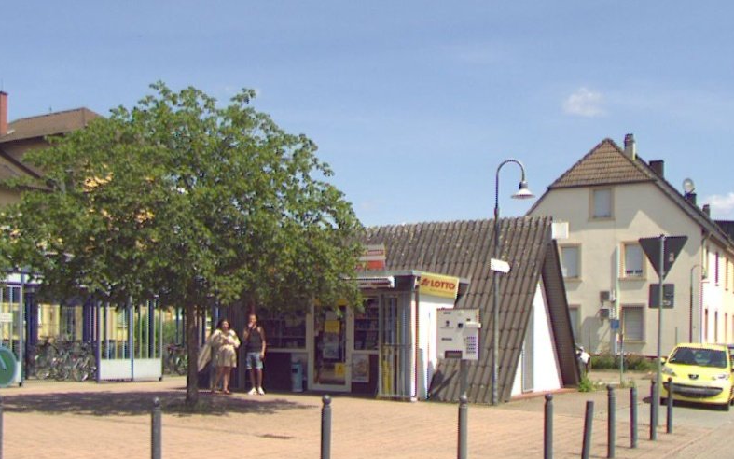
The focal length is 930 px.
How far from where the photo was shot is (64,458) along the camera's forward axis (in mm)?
9708

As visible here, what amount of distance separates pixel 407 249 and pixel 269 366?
15.0 feet

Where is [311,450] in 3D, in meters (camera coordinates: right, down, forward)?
(-0.69, 2.63, 11.29)

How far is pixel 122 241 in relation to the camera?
1588cm

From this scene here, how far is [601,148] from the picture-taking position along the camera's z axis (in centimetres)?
4909

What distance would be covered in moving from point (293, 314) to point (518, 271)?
6129mm

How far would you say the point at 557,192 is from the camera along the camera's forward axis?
161ft

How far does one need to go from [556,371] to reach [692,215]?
24576 mm

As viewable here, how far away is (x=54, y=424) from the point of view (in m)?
13.1

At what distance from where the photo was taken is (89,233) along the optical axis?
15.4 m

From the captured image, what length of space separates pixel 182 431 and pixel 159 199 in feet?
17.6

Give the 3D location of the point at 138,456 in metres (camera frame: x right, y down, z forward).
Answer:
(-2.55, 2.42, 9.94)

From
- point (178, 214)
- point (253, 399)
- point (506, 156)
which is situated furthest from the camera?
point (506, 156)

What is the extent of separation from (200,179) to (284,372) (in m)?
7.14

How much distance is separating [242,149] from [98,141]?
2643 millimetres

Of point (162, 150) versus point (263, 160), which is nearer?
point (263, 160)

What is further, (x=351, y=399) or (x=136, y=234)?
(x=351, y=399)

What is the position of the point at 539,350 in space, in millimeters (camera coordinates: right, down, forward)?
(4118, 2817, 22774)

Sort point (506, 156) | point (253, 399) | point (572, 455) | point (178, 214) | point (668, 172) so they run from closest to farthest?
point (572, 455) → point (178, 214) → point (253, 399) → point (506, 156) → point (668, 172)

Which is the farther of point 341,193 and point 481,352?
point 481,352

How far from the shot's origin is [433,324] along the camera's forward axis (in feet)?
67.2

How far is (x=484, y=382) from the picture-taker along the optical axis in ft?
65.2

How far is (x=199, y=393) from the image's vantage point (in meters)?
19.9
